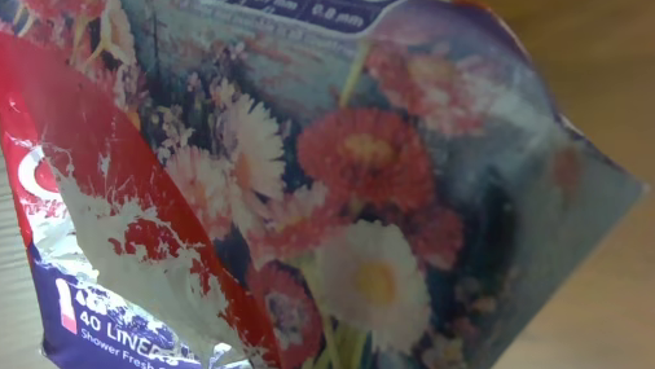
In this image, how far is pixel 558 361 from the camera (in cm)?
37.4

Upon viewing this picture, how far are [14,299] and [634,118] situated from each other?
37.3 centimetres

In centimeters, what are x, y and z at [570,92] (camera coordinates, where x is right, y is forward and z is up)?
(14.6, 25.5, 5.5)

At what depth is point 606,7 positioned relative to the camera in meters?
0.241

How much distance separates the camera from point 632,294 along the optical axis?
38.0cm

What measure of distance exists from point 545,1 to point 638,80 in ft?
0.340

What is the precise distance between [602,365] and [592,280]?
0.135 m

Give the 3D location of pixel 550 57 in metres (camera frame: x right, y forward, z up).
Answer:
(0.126, 0.240, 0.071)

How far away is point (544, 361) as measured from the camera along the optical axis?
0.364 meters

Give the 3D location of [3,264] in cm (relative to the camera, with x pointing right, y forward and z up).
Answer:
(-13.6, 17.1, -3.4)

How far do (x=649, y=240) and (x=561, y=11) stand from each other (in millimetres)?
237

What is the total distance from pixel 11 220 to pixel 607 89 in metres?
0.329

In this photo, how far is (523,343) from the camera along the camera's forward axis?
1.118 feet

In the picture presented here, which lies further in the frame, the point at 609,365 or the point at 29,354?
the point at 609,365

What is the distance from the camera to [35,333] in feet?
0.611

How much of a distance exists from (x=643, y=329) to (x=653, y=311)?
22 mm

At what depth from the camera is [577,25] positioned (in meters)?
0.238

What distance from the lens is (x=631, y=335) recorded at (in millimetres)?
411

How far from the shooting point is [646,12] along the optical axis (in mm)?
254
